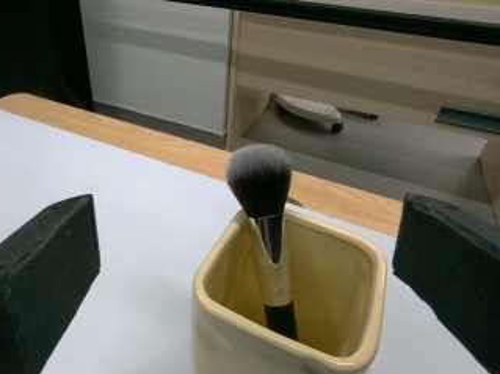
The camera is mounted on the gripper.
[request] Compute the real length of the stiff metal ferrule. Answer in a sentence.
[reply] The estimate for the length of the stiff metal ferrule is 0.048 m.
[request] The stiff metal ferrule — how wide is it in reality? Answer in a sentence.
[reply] The physical width of the stiff metal ferrule comes out to 0.018 m.
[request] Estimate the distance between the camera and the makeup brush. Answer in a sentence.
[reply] The image puts the makeup brush at a depth of 0.173 m.
